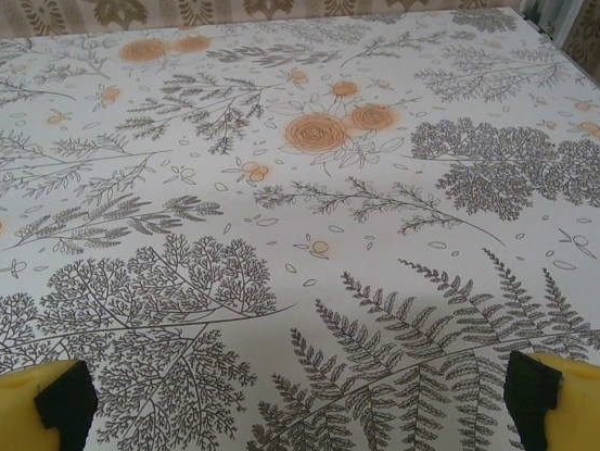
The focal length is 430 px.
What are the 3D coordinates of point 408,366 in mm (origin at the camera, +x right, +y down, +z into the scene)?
(44, 57, 173)

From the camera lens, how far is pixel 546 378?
8.2 cm

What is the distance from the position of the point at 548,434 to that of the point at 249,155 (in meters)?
0.211

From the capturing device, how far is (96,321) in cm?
18.7

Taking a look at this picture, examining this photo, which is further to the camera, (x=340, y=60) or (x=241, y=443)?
(x=340, y=60)

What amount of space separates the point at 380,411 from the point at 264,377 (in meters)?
0.047

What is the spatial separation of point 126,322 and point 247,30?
283 millimetres

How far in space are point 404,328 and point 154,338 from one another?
0.352 feet

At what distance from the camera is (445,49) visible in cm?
34.5

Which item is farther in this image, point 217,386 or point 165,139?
point 165,139

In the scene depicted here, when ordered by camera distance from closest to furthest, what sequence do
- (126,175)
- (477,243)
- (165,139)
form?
1. (477,243)
2. (126,175)
3. (165,139)

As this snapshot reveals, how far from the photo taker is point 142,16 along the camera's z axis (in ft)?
1.312

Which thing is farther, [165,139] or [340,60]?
[340,60]

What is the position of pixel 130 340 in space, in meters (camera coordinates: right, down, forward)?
(-0.072, 0.049, 0.181)

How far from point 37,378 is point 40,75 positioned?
12.61 inches

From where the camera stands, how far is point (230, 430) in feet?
0.517

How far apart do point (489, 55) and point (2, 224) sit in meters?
0.359

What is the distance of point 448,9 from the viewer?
1.417 ft

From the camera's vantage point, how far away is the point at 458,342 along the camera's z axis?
0.180 meters

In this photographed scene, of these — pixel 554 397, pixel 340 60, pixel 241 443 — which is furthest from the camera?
pixel 340 60

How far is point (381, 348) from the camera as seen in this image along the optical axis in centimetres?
17.8

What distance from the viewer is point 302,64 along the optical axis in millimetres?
330

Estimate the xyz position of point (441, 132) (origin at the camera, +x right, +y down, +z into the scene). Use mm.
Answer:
(91, -60, 273)
